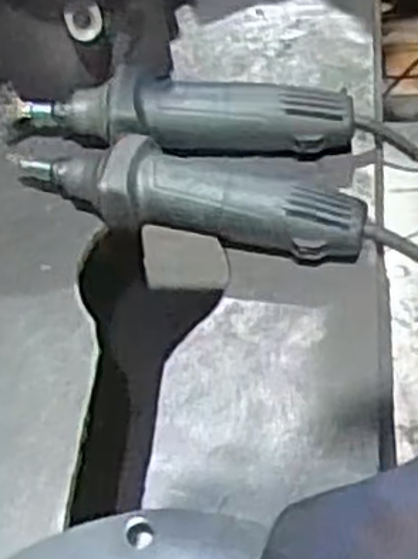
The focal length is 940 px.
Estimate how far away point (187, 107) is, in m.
0.741
